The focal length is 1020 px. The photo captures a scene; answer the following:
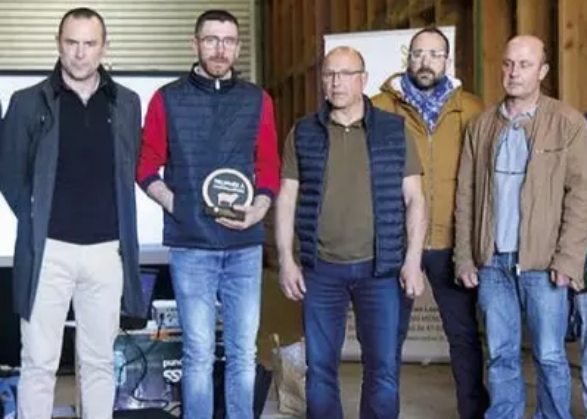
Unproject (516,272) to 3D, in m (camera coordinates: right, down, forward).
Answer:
(0.83, 0.23, 3.80)

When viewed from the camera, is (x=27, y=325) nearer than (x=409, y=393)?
Yes

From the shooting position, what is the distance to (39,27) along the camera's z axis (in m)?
13.3

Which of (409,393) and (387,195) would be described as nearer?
(387,195)

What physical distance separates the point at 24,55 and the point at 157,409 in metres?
10.2

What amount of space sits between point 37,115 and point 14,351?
8.08ft

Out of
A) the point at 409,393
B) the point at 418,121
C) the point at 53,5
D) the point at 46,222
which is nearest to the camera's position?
the point at 46,222

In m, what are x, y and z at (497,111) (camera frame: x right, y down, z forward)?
(0.76, -0.37, 3.87)

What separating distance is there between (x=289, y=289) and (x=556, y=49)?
2930mm

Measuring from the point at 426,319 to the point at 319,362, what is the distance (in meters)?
2.66

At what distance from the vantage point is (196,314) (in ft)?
11.9

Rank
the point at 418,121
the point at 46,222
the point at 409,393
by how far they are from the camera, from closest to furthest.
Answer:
the point at 46,222 < the point at 418,121 < the point at 409,393

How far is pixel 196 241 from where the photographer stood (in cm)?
358

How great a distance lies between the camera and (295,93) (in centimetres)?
1165

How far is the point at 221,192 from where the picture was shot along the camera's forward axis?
3.57m

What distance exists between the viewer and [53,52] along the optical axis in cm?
1331

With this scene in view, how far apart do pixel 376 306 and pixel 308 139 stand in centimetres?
65

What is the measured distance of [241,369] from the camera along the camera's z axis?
12.1 feet

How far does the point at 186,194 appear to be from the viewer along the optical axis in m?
3.59

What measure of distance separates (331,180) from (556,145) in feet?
2.71

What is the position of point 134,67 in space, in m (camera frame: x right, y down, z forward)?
(-2.09, -1.87, 13.50)

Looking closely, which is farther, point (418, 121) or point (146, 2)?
point (146, 2)

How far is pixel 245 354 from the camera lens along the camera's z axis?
12.1ft
